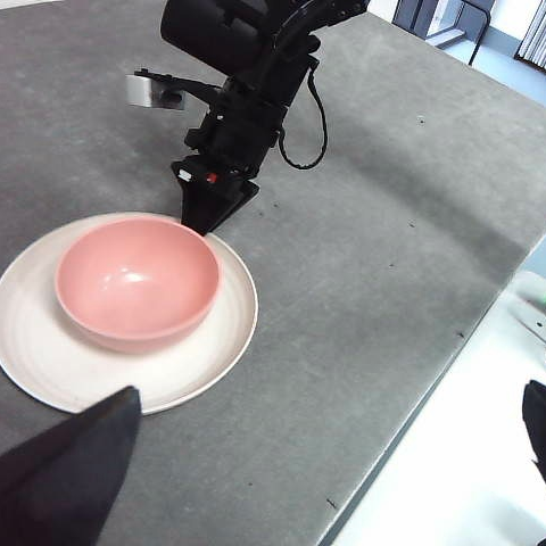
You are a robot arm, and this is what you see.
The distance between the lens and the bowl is 46.7 cm.
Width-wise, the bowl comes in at 12.5 cm.
